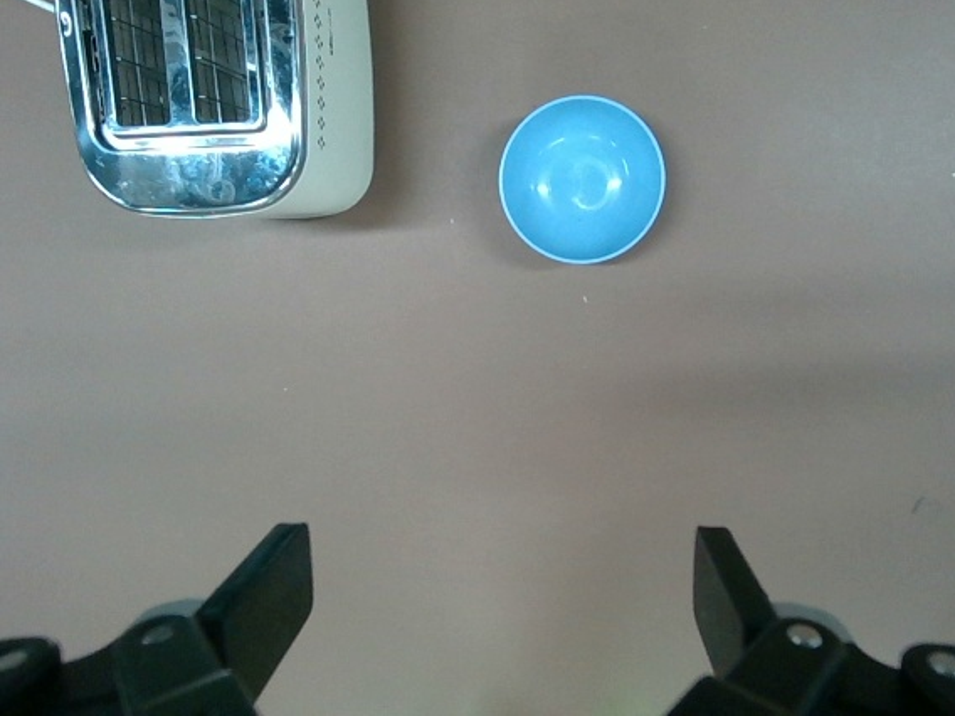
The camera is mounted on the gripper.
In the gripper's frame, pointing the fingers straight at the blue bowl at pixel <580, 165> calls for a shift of 4 cm right and 16 cm up.
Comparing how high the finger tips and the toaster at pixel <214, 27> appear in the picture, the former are lower.
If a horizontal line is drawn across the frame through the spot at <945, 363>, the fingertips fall below it.
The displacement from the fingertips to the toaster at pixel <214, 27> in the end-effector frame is 22 cm left, 24 cm up and 30 cm forward.
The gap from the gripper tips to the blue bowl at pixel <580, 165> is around 45 cm.
